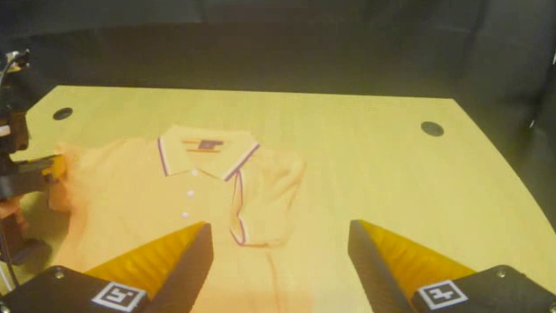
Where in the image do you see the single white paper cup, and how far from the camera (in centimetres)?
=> I can't see the single white paper cup here.
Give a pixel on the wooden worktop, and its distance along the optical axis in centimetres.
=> (x=385, y=170), 44.7 centimetres
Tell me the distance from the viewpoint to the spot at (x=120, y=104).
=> 55.7 centimetres, roughly.
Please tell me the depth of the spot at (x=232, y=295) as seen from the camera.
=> The spot at (x=232, y=295) sits about 28.2 centimetres away.
